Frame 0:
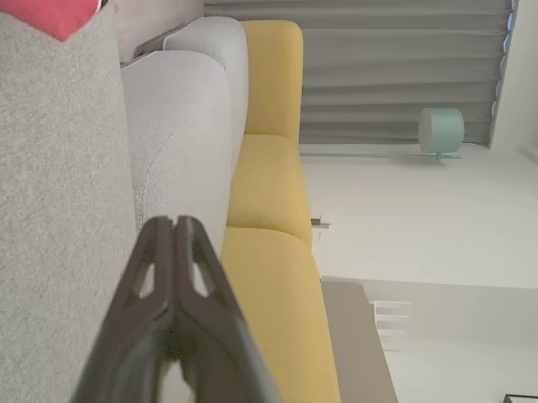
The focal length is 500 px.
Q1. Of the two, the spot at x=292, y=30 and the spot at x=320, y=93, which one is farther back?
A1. spot at x=320, y=93

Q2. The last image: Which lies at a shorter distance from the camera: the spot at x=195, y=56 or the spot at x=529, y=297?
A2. spot at x=195, y=56

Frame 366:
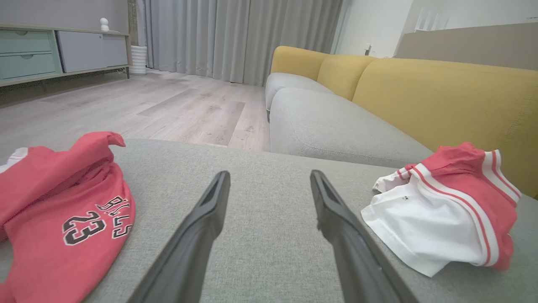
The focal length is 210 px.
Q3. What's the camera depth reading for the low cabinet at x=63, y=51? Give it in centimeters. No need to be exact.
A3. 152

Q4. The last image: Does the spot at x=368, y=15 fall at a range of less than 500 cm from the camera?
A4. Yes.

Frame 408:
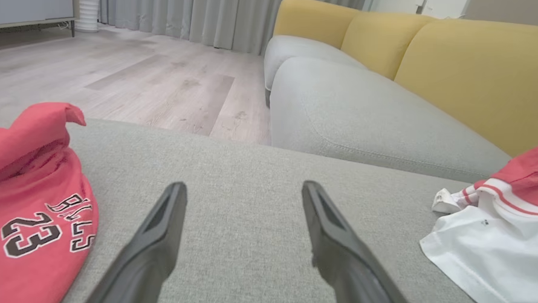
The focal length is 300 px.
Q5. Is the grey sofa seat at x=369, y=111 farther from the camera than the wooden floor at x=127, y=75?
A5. No.

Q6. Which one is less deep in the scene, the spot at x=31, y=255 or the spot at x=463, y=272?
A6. spot at x=31, y=255

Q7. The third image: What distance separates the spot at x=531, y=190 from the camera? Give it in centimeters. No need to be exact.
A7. 26

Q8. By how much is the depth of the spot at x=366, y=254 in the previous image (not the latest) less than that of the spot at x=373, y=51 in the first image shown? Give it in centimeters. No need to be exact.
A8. 364

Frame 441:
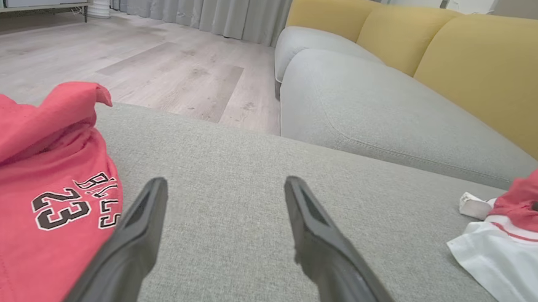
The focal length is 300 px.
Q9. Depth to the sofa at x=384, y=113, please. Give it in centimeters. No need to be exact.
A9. 73

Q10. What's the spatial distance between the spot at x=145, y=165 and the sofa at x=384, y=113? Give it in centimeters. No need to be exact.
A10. 60

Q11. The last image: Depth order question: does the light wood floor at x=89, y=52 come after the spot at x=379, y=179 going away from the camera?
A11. Yes.

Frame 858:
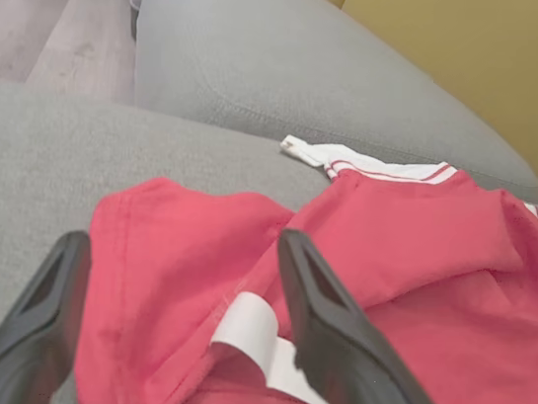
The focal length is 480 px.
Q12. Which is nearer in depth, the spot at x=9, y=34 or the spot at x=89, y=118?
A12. spot at x=89, y=118

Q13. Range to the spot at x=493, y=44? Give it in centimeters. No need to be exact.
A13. 101

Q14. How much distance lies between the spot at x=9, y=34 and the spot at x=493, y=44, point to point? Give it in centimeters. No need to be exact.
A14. 123

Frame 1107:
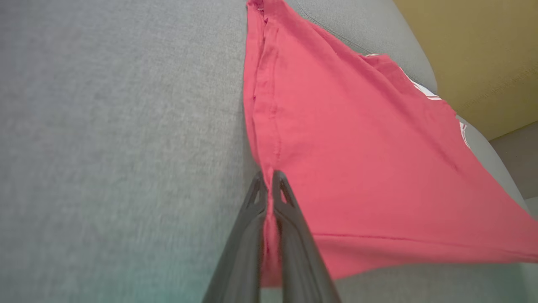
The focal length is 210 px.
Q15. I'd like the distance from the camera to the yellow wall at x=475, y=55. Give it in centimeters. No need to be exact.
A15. 59

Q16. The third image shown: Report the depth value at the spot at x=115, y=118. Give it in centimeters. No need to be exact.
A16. 123

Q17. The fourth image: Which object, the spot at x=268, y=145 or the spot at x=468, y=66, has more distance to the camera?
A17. spot at x=468, y=66

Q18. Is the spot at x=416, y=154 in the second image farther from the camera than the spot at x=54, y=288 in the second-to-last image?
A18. Yes.

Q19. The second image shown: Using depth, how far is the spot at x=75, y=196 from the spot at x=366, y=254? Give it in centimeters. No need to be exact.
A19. 28

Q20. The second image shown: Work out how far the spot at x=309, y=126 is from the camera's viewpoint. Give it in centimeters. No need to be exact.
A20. 72

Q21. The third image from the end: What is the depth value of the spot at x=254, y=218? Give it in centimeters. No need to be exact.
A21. 25

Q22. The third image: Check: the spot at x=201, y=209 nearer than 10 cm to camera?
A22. No.

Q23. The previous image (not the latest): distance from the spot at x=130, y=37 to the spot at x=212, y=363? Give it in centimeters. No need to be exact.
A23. 169

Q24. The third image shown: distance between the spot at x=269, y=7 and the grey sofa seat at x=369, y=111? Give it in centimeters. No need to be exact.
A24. 308

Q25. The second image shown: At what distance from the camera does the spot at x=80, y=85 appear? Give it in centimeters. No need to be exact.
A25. 190

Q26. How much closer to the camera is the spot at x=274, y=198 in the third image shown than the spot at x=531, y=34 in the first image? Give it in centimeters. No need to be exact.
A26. 334

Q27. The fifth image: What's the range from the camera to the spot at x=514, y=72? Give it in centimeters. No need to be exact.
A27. 94

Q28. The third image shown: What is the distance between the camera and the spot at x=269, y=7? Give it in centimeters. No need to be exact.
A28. 343

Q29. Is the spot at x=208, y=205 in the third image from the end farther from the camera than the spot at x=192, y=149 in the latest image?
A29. Yes.

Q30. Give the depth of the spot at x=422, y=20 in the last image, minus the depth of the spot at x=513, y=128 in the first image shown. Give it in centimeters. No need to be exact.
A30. -315

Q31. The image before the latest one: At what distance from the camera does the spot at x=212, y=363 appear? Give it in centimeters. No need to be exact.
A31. 16

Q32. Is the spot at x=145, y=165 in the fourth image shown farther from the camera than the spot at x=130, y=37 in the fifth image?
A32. No.

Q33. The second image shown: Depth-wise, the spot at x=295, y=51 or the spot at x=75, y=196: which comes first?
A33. spot at x=75, y=196

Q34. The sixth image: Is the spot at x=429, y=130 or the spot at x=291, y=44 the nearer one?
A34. spot at x=291, y=44

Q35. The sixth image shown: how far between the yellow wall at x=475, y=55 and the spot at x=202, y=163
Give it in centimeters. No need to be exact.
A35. 87

